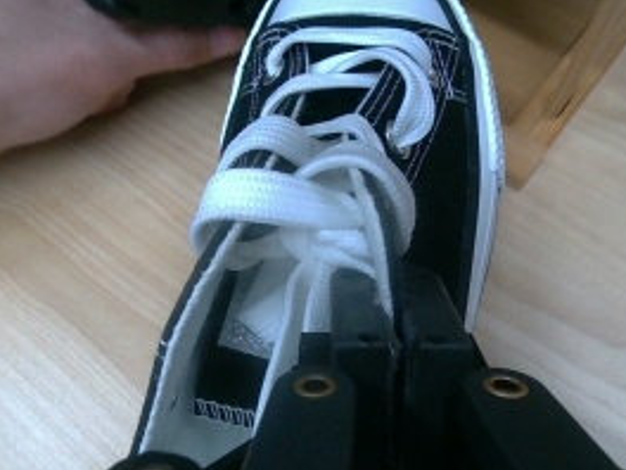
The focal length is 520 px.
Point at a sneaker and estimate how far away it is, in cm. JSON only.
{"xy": [359, 179], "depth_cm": 10.8}
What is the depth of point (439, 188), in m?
0.130
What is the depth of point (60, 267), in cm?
23.0
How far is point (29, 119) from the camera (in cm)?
20.3
